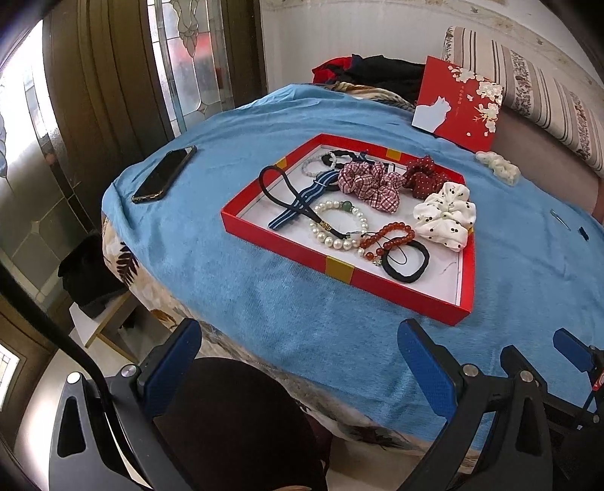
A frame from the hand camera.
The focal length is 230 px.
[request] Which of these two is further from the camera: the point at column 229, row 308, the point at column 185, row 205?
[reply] point at column 185, row 205
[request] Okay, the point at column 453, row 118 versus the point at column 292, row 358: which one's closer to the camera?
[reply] point at column 292, row 358
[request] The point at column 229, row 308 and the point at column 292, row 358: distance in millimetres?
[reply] 78
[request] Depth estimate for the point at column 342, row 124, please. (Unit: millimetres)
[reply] 482
